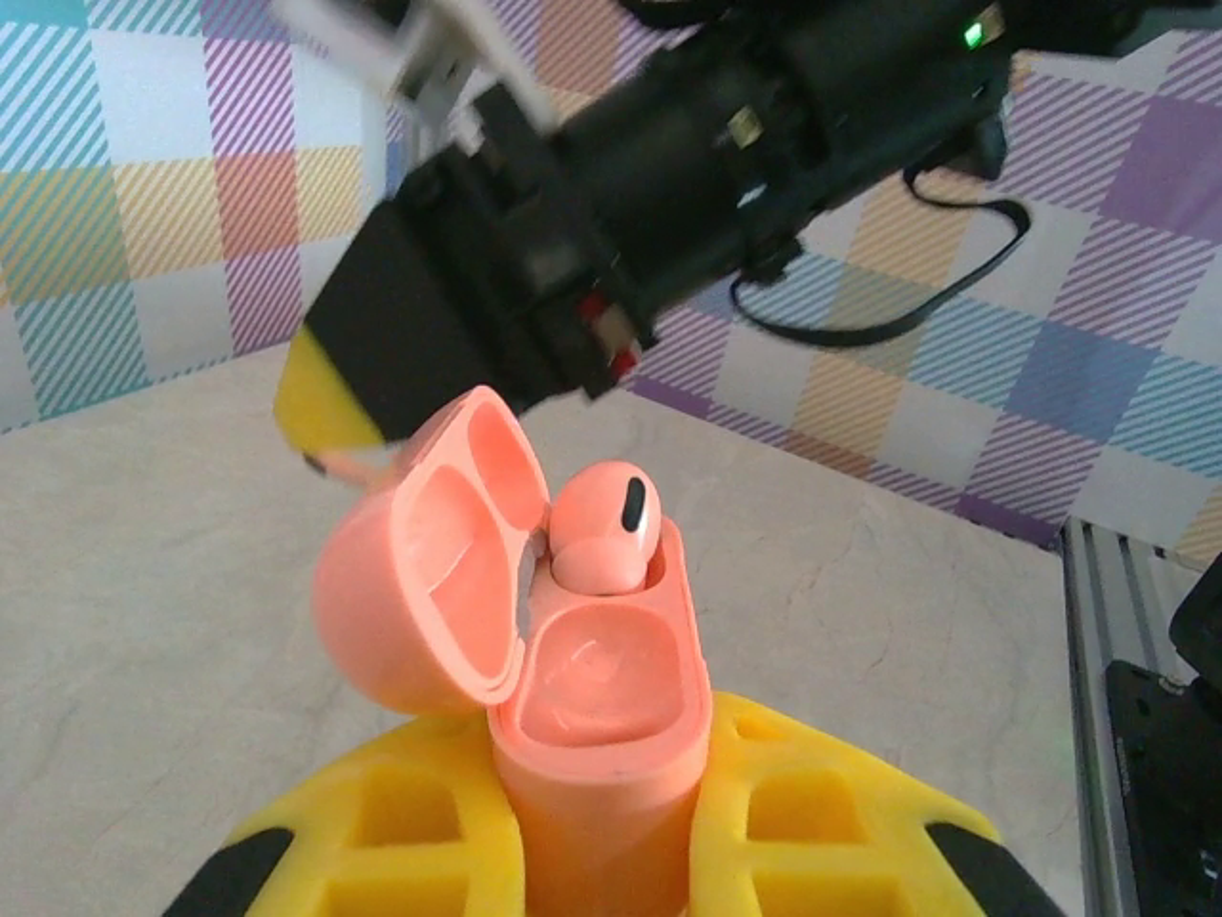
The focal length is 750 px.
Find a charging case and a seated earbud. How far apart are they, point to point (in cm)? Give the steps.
Charging case: pixel (594, 765), depth ~ 6.2 cm
Seated earbud: pixel (608, 530), depth ~ 9.3 cm
Gap across the image ~ 1.7 cm
Depth gap = 9.3 - 6.2 = 3.1 cm
Straight-line distance = sqrt(gap across the image**2 + depth gap**2) = sqrt(1.7**2 + 3.1**2) = 3.5 cm
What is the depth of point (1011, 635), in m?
0.516
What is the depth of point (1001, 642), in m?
0.508
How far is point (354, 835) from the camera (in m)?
0.062
